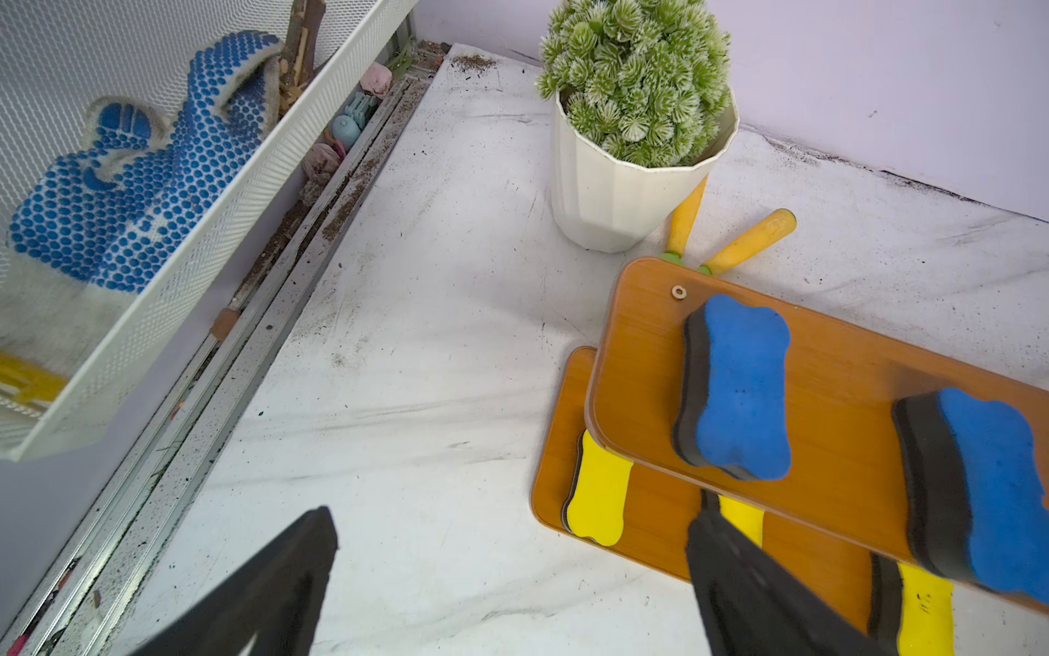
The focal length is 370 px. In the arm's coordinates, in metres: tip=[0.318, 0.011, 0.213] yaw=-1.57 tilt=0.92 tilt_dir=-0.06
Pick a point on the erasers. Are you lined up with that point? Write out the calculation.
Erasers: at (737, 385)
Spot straight below the gripper: (493, 520)
Gap right in the picture ≈ 0.093 m
Gap up in the picture ≈ 0.048 m
Picture right, in the arm's axes = (cos(yaw), sin(yaw)) = (cos(-1.57), sin(-1.57)) = (0.001, -1.000)
Picture up, in the arm's axes = (-sin(yaw), cos(yaw)) = (1.000, 0.001)
Move = gap right × picture right + gap up × picture up = 0.093 × (0.001, -1.000) + 0.048 × (1.000, 0.001) = (0.048, -0.093) m
Target = tip + move = (0.318, 0.011) + (0.048, -0.093) = (0.366, -0.082) m
Length of the move = √(0.048² + (-0.093)²) = 0.105 m
Lined up (within 0.02 m)? 0.105 ≥ 0.02, so no
